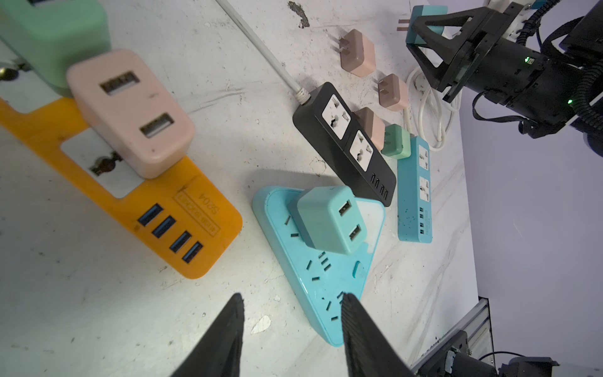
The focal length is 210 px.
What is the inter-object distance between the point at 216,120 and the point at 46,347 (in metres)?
0.160

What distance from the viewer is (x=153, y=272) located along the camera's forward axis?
141 mm

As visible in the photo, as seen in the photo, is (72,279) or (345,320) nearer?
(345,320)

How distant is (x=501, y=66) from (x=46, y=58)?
38.6 cm

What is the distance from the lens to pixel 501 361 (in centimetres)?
57.4

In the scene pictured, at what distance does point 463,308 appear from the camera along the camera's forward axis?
470 mm

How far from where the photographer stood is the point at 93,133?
0.106 m

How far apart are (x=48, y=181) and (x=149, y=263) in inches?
2.71

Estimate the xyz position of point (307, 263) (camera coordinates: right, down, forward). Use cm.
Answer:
(0.9, 6.2, 18.0)

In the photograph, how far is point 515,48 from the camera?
24.6 cm

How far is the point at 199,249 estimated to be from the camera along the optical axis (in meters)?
0.132

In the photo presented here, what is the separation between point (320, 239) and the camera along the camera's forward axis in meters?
0.152

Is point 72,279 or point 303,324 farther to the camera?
point 303,324

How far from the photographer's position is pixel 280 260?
190 mm

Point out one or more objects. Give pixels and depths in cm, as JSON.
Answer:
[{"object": "triangular socket strip", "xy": [313, 270], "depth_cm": 18.2}]

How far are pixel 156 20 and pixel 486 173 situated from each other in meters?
0.785

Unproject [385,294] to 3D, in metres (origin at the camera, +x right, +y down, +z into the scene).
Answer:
(0.125, 0.144, 0.298)

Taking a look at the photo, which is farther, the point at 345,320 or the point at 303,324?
the point at 303,324
